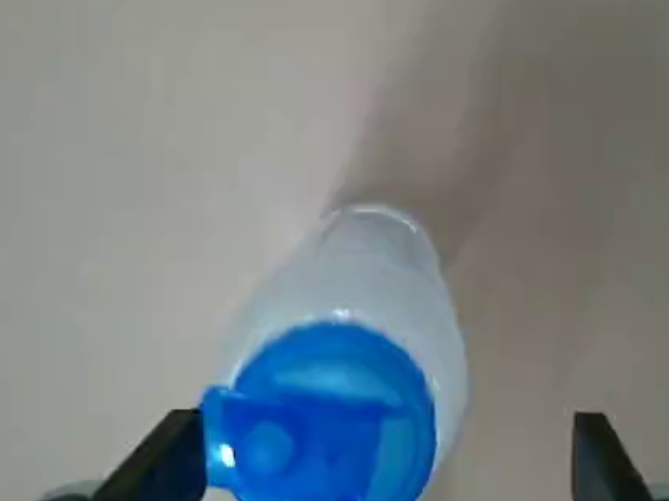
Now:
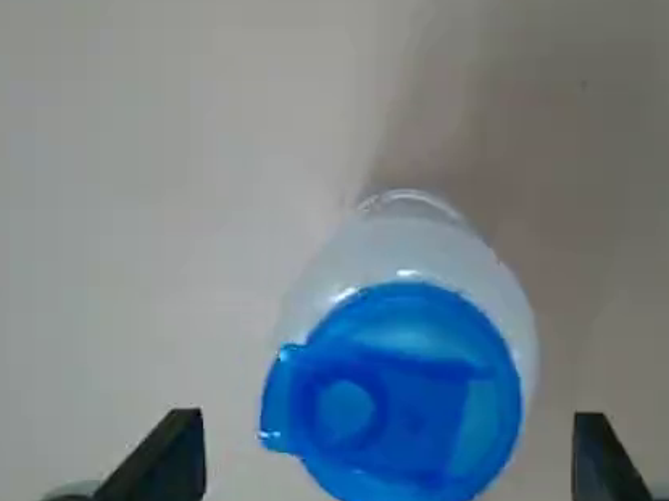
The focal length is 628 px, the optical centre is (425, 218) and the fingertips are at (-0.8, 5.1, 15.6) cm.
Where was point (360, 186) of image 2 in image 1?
[332, 195]
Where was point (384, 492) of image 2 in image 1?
out of view
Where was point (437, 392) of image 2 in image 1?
[353, 430]
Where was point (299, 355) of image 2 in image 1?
[225, 397]
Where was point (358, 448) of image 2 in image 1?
[283, 481]
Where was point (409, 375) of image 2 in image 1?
[327, 415]
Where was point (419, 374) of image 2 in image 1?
[336, 414]
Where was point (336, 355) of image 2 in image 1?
[258, 397]
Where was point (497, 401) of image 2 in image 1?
[412, 436]
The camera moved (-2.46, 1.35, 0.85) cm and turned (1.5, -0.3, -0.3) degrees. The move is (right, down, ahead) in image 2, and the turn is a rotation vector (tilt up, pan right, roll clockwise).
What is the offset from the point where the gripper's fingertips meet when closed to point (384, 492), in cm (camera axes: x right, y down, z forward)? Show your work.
Same point in image 1: out of view, so can't triangulate
Estimated depth ≈ 16.9 cm
Right of the camera = (x - centre x) * depth / focal length = (384 - 425) * 16.9 / 628 = -1.1 cm
Down from the camera = (y - centre y) * depth / focal length = (492 - 218) * 16.9 / 628 = 7.4 cm
From the fingertips = (right, down, depth) - fingertips = (-1.1, 7.4, 16.9) - (-0.8, 5.1, 15.6) = (-0.3, 2.3, 1.3) cm
Is that point where the fingertips would close? no
